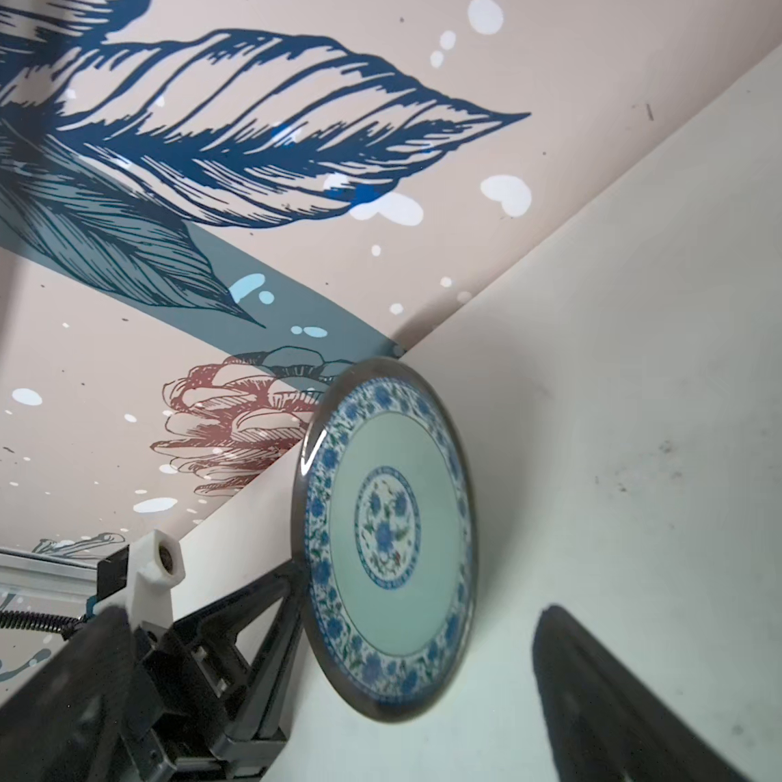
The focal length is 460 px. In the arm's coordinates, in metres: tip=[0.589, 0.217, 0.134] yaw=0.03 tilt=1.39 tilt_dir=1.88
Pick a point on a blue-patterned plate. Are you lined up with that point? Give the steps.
Blue-patterned plate: at (383, 669)
Where the gripper would land, going straight down: (630, 696)
Error right in the picture ≈ -0.088 m
Error up in the picture ≈ 0.021 m
Picture right, in the arm's axes = (cos(yaw), sin(yaw)) = (cos(0.03), sin(0.03)) = (1.000, 0.030)
Picture up, in the arm's axes = (-sin(yaw), cos(yaw)) = (-0.030, 1.000)
Move = error right × picture right + error up × picture up = -0.088 × (1.000, 0.030) + 0.021 × (-0.030, 1.000) = (-0.089, 0.018) m
New position = tip + move = (0.589, 0.217) + (-0.089, 0.018) = (0.500, 0.235) m
Length of the move = √((-0.089)² + 0.018²) = 0.091 m
Lined up (within 0.02 m)? 0.091 ≥ 0.02, so no
